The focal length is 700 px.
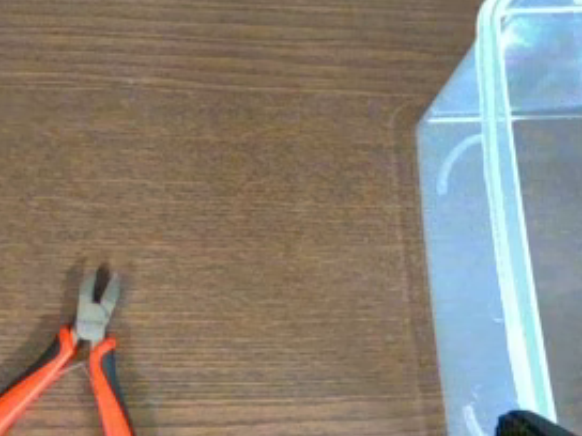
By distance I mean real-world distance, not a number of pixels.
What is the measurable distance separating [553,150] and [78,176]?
8.39 inches

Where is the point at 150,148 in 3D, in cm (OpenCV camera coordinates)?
(-6.3, -3.1, 30.8)

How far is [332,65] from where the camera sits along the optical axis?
1.090 feet

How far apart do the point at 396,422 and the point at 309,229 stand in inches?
3.41

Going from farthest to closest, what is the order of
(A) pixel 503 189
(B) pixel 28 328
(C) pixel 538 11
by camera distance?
(B) pixel 28 328 → (C) pixel 538 11 → (A) pixel 503 189

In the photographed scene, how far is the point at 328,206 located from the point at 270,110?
0.169 ft

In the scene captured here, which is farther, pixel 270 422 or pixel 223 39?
pixel 223 39

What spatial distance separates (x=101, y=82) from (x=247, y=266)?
0.11m

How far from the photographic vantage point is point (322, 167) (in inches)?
12.53

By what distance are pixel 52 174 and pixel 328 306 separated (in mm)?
134

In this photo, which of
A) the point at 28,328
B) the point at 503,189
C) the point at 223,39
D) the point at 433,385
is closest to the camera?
the point at 503,189

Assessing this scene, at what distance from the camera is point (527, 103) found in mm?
330

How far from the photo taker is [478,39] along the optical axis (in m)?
0.23

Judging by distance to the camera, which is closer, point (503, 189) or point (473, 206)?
point (503, 189)

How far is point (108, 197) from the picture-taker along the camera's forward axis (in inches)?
11.77

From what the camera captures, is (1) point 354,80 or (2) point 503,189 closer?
(2) point 503,189

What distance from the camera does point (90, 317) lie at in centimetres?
27.5

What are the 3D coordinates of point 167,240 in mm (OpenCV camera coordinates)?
(-54, 10, 299)

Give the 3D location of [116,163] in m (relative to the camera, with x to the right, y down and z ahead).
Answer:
(-0.078, -0.024, 0.303)

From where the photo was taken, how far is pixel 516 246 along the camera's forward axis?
0.22 meters

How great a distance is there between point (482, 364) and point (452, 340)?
0.04m

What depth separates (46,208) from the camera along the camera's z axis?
0.962ft

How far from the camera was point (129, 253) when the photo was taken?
29.4 centimetres
